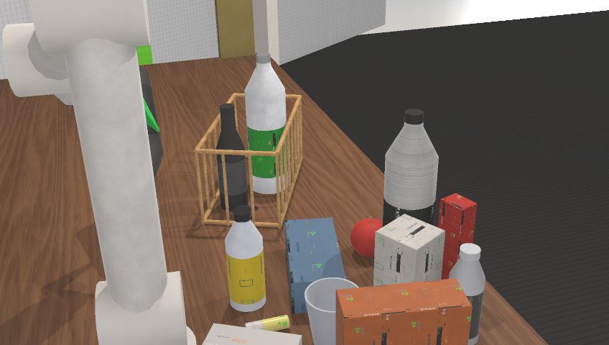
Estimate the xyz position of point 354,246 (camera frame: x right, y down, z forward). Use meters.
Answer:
(0.094, 0.138, 1.208)

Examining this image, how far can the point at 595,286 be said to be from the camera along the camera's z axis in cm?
233.5

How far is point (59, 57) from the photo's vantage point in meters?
0.83

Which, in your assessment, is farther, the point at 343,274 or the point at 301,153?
the point at 301,153

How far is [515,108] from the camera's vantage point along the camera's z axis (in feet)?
12.99

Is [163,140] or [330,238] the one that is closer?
[330,238]

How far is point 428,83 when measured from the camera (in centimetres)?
444.0

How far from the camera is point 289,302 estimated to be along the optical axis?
1.10 metres

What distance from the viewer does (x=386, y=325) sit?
28.91 inches

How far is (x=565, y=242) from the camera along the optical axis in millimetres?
2599

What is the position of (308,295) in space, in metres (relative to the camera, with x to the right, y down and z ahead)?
(0.006, 0.187, 0.988)

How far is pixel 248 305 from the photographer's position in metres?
1.08

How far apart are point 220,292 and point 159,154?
275 millimetres

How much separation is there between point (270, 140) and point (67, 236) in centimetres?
46.3

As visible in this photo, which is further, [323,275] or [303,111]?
[303,111]

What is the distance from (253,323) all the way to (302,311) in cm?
9.3

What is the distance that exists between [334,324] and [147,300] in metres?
0.27
